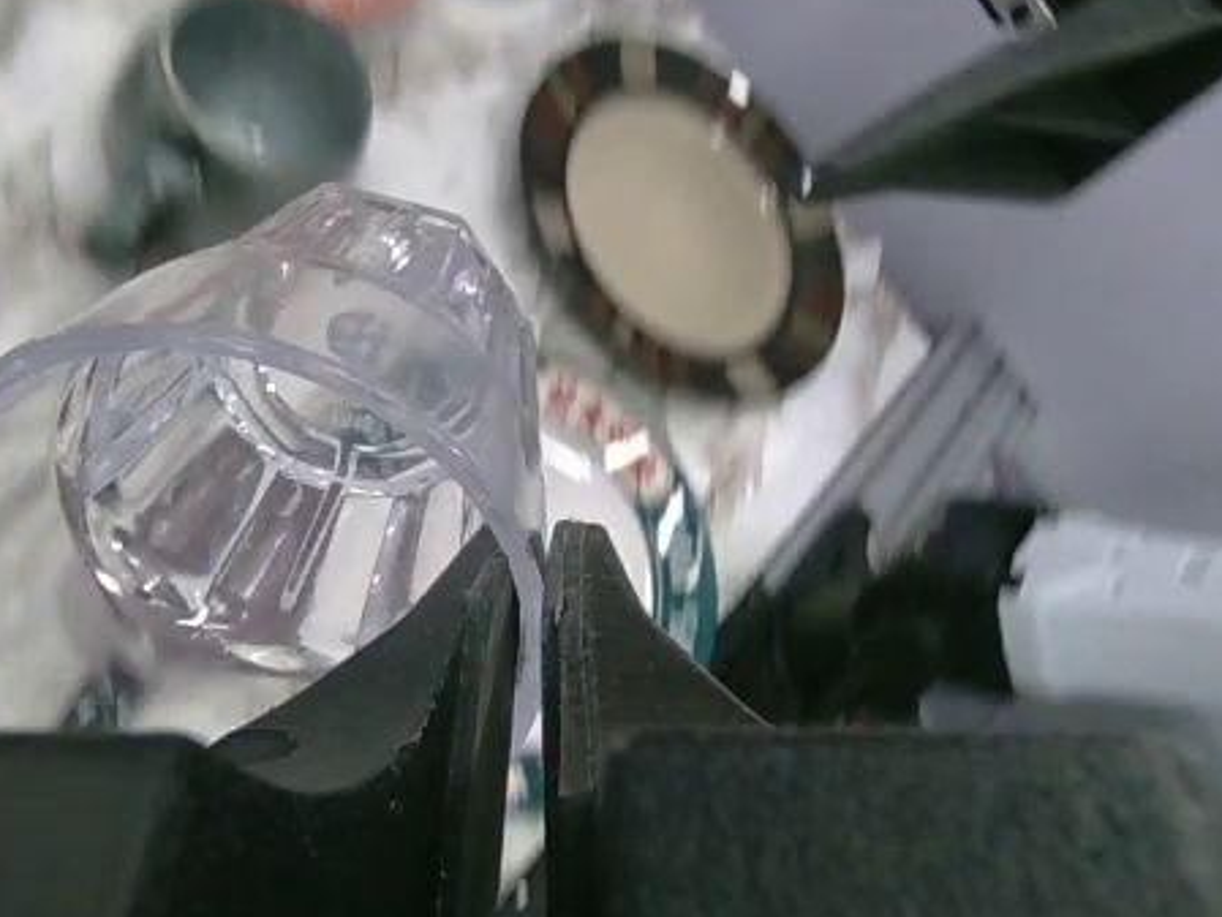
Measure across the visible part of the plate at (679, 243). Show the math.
Physical size: about 21.6 cm
Edge pixels: (583, 50), (773, 396)
Apparent size = sqrt((773 - 583)^2 + (396 - 50)^2) = 395 px
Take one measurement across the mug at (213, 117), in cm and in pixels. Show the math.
Physical size: about 10.4 cm
Edge pixels: (109, 178), (347, 41)
Apparent size = sqrt((347 - 109)^2 + (178 - 41)^2) = 275 px
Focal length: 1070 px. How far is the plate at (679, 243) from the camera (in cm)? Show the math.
Depth = focal length * physical size / apparent size = 1070 * 21.6 / 395 = 58.5 cm
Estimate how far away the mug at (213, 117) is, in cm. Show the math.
Depth = focal length * physical size / apparent size = 1070 * 10.4 / 275 = 40.5 cm
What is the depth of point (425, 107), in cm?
53.9
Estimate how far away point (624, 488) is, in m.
0.511
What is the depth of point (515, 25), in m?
0.592
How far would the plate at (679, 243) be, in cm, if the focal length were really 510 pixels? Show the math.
Depth = focal length * physical size / apparent size = 510 * 21.6 / 395 = 27.9 cm
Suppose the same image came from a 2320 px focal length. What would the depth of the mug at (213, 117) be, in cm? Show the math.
Depth = focal length * physical size / apparent size = 2320 * 10.4 / 275 = 87.7 cm
